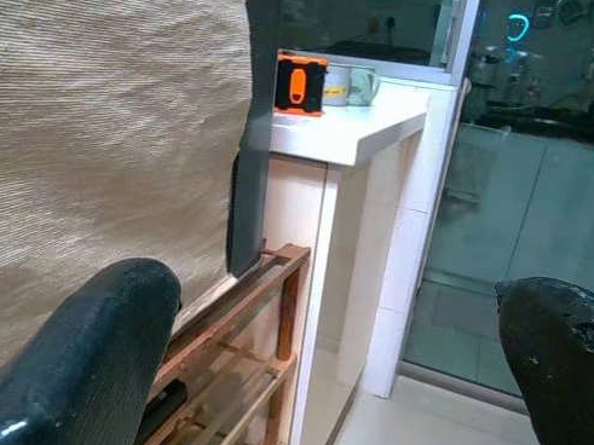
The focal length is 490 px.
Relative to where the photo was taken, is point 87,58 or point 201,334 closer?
point 87,58

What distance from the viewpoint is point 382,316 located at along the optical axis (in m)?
1.17

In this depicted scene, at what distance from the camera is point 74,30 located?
0.25 meters

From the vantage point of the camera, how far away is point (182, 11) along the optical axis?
1.053ft

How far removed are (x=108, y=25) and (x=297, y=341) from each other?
56.3 cm

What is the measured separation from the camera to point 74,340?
0.06 metres

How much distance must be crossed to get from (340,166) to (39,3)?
44.6cm

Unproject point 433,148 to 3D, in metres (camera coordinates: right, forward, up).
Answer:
(0.286, 1.028, 0.156)

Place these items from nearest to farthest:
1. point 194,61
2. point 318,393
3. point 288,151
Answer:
point 194,61 → point 288,151 → point 318,393

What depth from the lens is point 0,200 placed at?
9.38 inches

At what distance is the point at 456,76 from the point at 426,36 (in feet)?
0.39

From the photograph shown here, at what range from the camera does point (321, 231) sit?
67.7 centimetres

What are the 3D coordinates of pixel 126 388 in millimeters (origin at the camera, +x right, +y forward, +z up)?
(-27, 76, -26)

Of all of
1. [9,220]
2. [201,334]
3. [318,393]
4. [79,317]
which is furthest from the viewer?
[318,393]

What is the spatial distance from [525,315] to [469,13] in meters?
0.99

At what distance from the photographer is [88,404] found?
0.205ft

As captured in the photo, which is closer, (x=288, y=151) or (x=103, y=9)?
(x=103, y=9)

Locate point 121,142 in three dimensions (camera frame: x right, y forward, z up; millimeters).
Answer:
(-107, 298, 49)

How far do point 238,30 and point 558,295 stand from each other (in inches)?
14.17

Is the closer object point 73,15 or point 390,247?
point 73,15

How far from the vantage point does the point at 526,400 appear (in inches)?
3.50

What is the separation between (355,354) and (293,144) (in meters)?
0.57

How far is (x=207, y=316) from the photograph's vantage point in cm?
48.0
